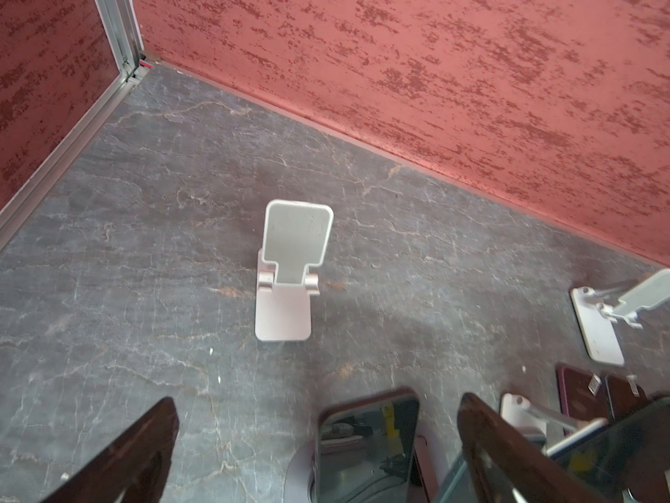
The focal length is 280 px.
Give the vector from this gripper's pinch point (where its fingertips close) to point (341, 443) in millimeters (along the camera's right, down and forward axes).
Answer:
(9, 62, 81)

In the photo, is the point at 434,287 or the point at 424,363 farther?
the point at 434,287

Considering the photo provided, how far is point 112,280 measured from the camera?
0.297m

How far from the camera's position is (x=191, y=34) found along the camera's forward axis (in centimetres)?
42.2

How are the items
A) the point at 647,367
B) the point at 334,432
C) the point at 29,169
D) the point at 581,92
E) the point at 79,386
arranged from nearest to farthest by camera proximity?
1. the point at 334,432
2. the point at 79,386
3. the point at 29,169
4. the point at 581,92
5. the point at 647,367

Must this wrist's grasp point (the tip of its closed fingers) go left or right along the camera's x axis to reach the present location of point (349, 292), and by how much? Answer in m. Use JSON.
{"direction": "right", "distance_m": 0.025}

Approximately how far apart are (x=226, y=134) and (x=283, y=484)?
1.395 feet

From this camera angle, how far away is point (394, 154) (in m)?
0.525

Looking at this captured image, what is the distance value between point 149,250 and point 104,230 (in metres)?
0.056

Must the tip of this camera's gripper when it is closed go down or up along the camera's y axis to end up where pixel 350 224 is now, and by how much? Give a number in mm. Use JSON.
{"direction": "up", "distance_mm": 88}

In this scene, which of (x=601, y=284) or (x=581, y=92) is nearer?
(x=581, y=92)

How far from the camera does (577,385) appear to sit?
16.98 inches

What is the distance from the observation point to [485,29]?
36.0 centimetres

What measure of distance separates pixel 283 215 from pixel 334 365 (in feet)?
0.598

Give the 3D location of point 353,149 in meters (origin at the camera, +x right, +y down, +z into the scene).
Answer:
(0.030, -0.166, 0.495)

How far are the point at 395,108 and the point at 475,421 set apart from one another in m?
0.468

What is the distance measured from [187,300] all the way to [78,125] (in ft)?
1.079

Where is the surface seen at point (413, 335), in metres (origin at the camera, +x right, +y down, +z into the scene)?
(0.105, 0.106, 0.390)

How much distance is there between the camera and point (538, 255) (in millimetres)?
532

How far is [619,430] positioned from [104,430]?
470 mm

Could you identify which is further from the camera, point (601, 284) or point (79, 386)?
point (601, 284)

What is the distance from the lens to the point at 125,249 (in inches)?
12.33

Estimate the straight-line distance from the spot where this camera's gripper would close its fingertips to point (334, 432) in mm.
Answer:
92

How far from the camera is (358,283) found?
39.5 centimetres

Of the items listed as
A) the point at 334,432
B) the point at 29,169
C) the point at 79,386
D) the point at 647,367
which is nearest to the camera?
the point at 334,432

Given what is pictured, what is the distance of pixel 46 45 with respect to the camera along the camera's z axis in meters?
0.324

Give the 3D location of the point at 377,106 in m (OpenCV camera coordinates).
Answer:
(0.068, -0.225, 0.471)
